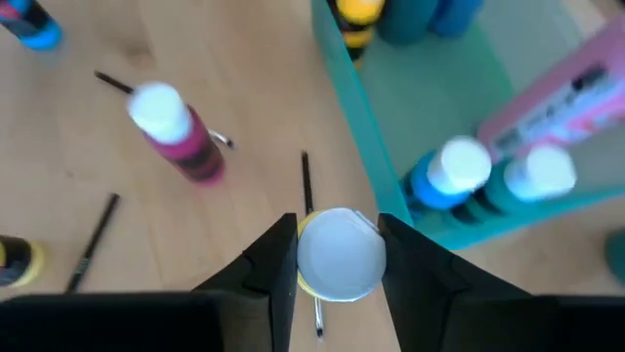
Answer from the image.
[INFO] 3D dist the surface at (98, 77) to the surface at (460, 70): 34 cm.
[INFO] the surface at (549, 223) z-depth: 26 cm.
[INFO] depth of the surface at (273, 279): 6 cm.
